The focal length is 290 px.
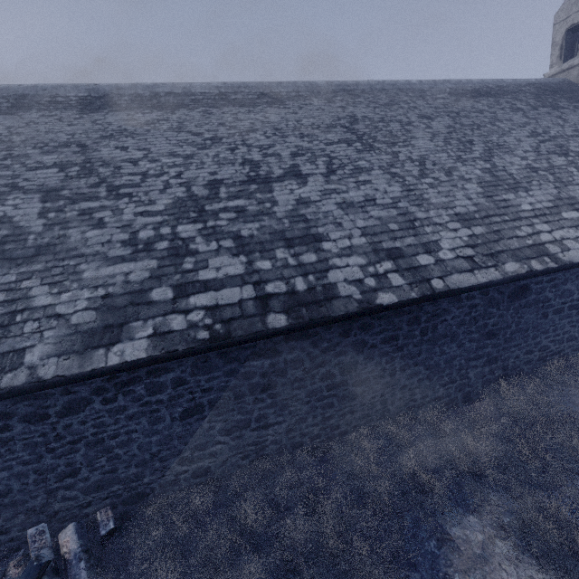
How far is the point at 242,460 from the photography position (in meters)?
5.18

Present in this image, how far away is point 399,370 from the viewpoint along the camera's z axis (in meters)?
5.77

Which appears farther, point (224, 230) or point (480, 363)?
point (480, 363)

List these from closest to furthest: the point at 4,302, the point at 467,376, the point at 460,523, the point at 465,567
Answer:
the point at 465,567
the point at 460,523
the point at 4,302
the point at 467,376

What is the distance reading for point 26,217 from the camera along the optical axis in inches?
220

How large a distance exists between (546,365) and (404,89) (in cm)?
1050

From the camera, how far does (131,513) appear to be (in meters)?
4.77

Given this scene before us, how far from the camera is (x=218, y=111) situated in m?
8.84

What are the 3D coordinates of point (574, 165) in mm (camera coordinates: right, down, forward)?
(8592, -3756, 8742)

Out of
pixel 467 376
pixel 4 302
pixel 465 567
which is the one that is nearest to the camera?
pixel 465 567

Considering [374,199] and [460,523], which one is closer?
[460,523]

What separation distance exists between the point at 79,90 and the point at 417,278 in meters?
10.7

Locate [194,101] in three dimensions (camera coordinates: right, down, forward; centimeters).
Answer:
(-300, -590, 910)

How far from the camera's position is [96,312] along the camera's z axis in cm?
449

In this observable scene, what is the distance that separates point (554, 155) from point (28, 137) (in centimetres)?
1479

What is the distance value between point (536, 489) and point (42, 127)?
12.7 metres

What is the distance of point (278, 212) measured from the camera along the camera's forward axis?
6.23 metres

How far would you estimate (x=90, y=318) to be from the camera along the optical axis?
174 inches

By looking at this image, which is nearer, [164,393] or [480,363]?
[164,393]

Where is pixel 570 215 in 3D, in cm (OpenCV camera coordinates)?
(705, -185, 726)

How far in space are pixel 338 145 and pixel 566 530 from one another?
8675 millimetres

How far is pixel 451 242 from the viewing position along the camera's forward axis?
624 cm

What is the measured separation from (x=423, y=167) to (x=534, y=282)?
12.7 feet
